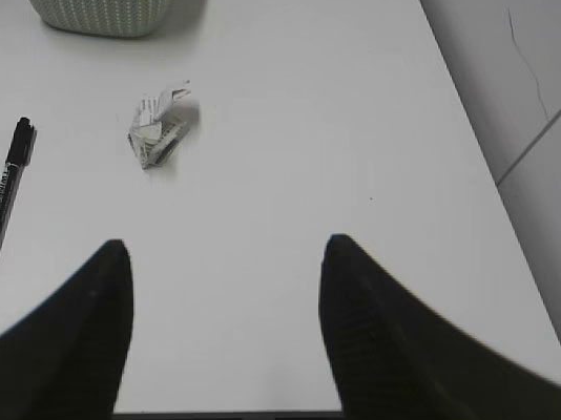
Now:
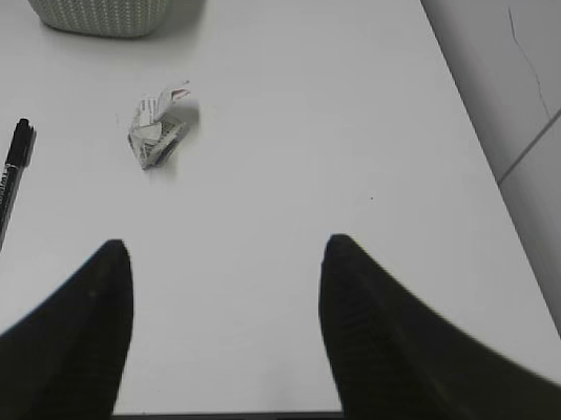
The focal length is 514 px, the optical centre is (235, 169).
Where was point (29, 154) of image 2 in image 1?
[30, 153]
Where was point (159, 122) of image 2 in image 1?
[159, 121]
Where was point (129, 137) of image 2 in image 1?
[129, 136]
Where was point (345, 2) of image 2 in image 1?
[345, 3]
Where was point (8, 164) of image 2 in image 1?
[9, 163]
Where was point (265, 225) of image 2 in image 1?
[264, 225]
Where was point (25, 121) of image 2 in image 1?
[26, 120]
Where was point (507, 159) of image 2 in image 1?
[507, 159]
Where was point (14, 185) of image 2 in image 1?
[14, 184]
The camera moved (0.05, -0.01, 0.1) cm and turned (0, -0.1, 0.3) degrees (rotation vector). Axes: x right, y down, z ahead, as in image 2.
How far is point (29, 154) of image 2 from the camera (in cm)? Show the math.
Same point in image 1: (30, 153)
Lens distortion: small
Corrected for the turn = (30, 153) rotated by (0, 0.1, -0.3) degrees = (31, 154)
Disparity in x = 31 - 29 = 2 px, too small to triangulate
Depth by eye ≈ 41.1 cm
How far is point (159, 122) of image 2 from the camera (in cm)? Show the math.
Same point in image 1: (159, 121)
Lens distortion: small
Corrected for the turn = (159, 121) rotated by (0, 0.1, -0.3) degrees = (160, 121)
Disparity in x = 160 - 159 = 1 px, too small to triangulate
Depth by eye ≈ 42.9 cm
